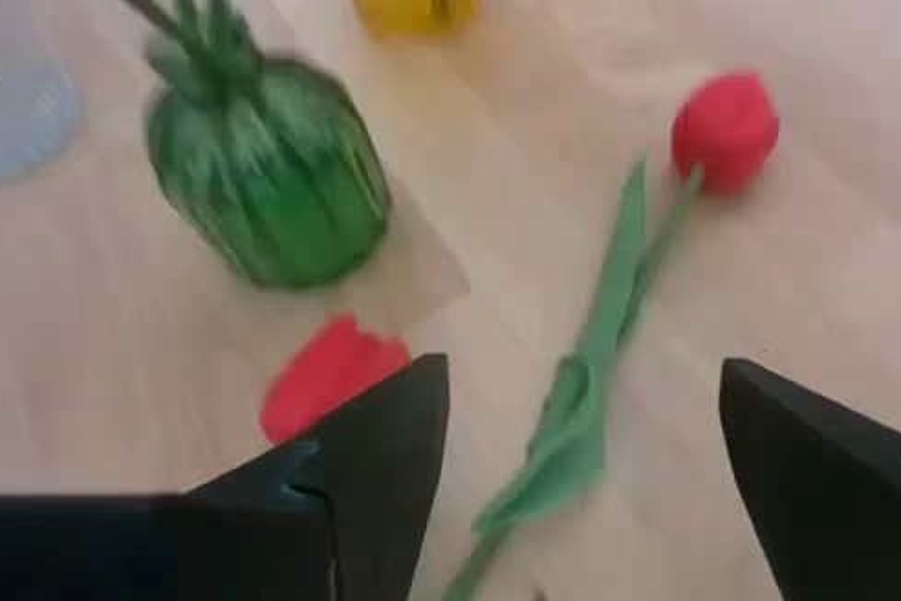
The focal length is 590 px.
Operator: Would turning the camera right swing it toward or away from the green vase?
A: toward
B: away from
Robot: B
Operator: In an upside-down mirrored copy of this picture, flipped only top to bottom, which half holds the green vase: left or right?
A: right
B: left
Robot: B
